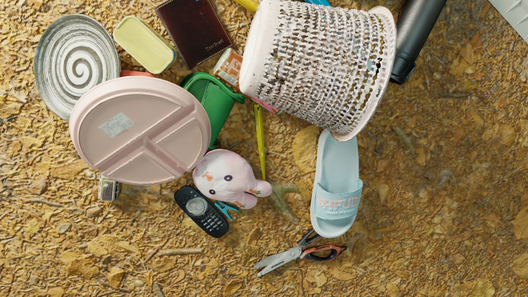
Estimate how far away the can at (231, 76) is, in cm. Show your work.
Opposite edges: (214, 67), (282, 112)
Real size ≈ 15.1 cm
Apparent size = √((282 − 214)² + (112 − 67)²) = 82 px
Focal length ≈ 380 px
Depth = focal length × real size ÷ apparent size = 380 × 15.1 ÷ 82 = 70.0 cm
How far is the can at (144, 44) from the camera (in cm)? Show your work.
Opposite edges: (119, 22), (169, 67)
Real size ≈ 11.3 cm
Apparent size = √((169 − 119)² + (67 − 22)²) = 67 px
Depth = focal length × real size ÷ apparent size = 380 × 11.3 ÷ 67 = 64.1 cm
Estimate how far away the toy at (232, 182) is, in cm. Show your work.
Opposite edges: (204, 155), (255, 205)
Real size ≈ 14.0 cm
Apparent size = √((255 − 204)² + (205 − 155)²) = 71 px
Depth = focal length × real size ÷ apparent size = 380 × 14.0 ÷ 71 = 74.9 cm
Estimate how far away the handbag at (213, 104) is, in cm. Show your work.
Opposite edges: (179, 84), (229, 114)
Real size ≈ 10.8 cm
Apparent size = √((229 − 179)² + (114 − 84)²) = 58 px
Depth = focal length × real size ÷ apparent size = 380 × 10.8 ÷ 58 = 70.8 cm
